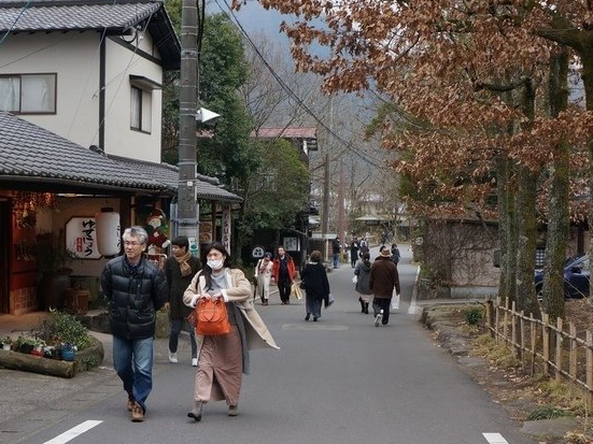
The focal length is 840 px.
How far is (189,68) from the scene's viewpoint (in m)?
15.1

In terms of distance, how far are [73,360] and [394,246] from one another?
1376 inches

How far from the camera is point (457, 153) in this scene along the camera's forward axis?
46.8ft

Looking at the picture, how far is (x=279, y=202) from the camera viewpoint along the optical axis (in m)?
36.6

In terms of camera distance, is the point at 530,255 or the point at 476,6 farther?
the point at 530,255

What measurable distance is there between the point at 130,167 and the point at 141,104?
308 cm

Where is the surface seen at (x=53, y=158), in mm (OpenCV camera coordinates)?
(-4189, -1095, 14536)

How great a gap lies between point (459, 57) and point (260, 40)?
43080 millimetres

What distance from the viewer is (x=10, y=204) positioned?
17.1 metres

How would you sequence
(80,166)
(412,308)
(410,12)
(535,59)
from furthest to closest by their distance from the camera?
(412,308)
(80,166)
(535,59)
(410,12)

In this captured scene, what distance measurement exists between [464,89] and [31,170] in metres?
6.68

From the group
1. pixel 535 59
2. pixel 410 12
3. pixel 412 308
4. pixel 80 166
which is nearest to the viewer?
pixel 410 12

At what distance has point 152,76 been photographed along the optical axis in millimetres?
23777

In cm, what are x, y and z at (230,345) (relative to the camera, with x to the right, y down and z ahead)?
(-67, 127, 869)

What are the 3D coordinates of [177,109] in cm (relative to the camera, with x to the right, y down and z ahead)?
(-467, -442, 3299)

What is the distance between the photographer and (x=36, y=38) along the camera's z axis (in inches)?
829

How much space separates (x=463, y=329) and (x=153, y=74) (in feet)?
37.4

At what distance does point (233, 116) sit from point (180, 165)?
18.0 m

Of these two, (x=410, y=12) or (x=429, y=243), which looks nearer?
(x=410, y=12)

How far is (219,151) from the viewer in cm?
3326

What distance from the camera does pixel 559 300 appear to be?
13.7 metres

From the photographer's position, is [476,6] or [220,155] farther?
[220,155]

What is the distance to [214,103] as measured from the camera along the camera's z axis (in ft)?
105
